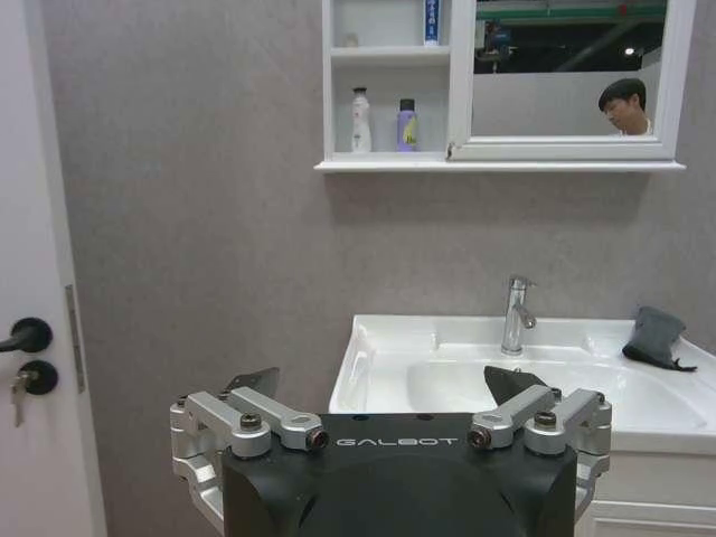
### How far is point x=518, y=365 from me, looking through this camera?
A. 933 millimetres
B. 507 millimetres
A.

